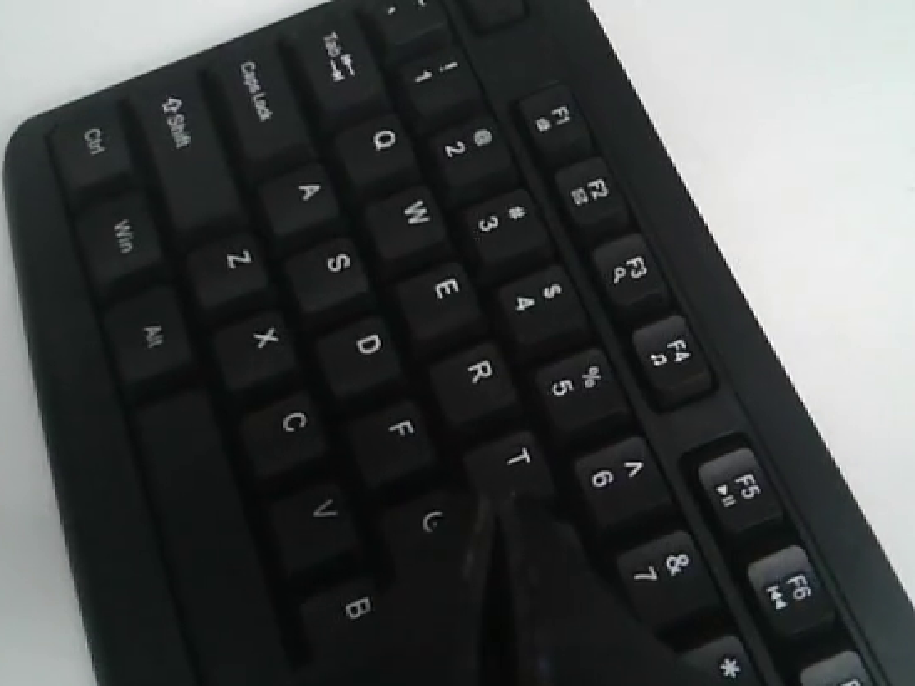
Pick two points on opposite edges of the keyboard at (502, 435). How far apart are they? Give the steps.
Actual size: about 14.6 cm
Endpoints: (63, 525), (784, 378)
Size in pixels = sqrt((784 - 63)^2 + (525 - 378)^2) = 736 px
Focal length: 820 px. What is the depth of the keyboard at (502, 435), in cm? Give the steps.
Depth = focal length * actual size / size in pixels = 820 * 14.6 / 736 = 16.3 cm
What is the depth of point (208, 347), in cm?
17.0
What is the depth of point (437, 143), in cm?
17.7
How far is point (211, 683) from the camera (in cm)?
15.2
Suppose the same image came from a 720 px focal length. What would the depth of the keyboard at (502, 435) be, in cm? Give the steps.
Depth = focal length * actual size / size in pixels = 720 * 14.6 / 736 = 14.3 cm
